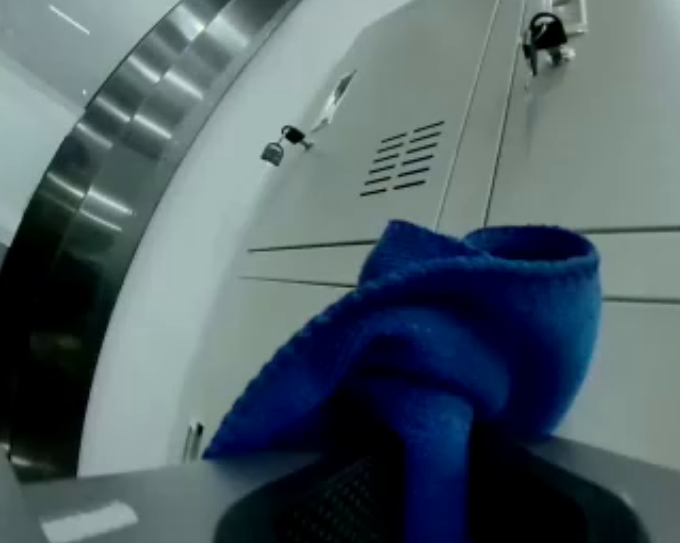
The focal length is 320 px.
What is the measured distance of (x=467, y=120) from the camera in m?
0.202

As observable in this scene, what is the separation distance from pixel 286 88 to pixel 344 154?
0.268m

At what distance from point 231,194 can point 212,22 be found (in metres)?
0.252

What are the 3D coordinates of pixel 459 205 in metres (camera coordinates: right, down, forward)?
(0.068, -0.039, 0.175)

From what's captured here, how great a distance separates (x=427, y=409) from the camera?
85 millimetres

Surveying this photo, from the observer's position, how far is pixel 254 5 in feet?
1.392

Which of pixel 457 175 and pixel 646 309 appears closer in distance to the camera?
pixel 646 309

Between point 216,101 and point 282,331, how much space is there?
1.158 ft

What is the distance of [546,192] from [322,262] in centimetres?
16.8

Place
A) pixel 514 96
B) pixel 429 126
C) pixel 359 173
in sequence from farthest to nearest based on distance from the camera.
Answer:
pixel 359 173 > pixel 429 126 > pixel 514 96

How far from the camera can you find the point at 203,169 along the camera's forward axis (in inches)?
17.18

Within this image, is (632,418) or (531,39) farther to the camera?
(531,39)

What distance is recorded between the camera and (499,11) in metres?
0.240

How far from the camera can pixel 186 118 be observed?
0.405 meters

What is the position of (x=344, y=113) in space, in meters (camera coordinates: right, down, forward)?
(-0.002, -0.186, 0.365)

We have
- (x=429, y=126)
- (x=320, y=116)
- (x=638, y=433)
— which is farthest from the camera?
(x=320, y=116)

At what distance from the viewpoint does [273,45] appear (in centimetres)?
47.9

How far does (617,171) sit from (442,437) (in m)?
0.141

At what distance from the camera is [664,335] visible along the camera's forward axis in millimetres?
76

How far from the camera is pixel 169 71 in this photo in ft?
1.262

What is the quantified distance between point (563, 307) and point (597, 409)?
0.050 metres

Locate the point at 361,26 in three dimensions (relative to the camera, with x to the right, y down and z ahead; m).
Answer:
(0.014, -0.482, 0.550)
